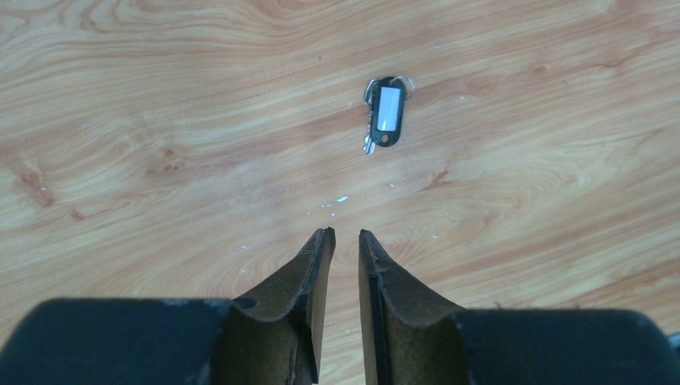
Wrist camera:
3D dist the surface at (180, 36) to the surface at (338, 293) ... 21.3cm
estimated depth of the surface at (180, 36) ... 22.7cm
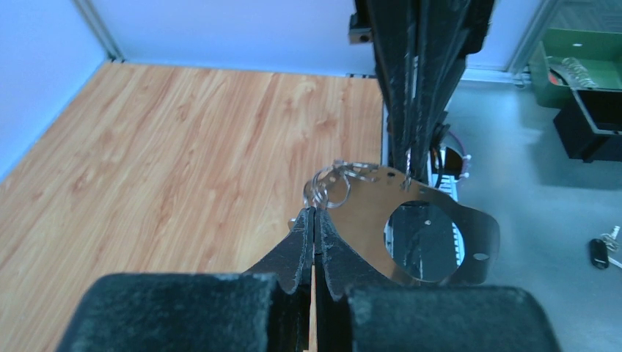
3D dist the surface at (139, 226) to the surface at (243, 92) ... 36.2cm
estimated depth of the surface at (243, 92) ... 72.1cm
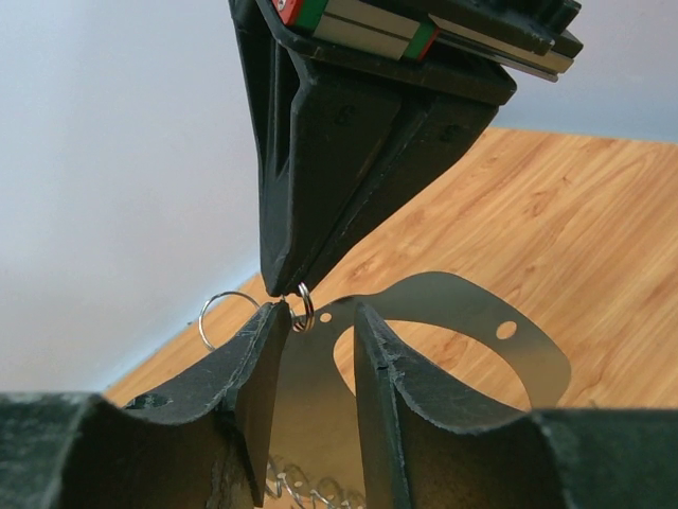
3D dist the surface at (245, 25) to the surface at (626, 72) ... 66.8cm
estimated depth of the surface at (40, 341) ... 56.7cm
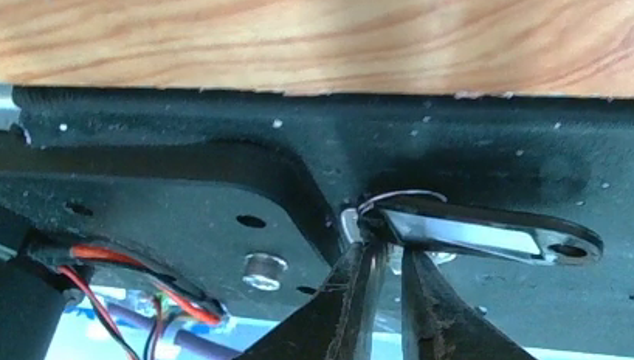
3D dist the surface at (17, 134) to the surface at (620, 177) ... 11.9cm
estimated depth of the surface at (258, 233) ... 14.7cm
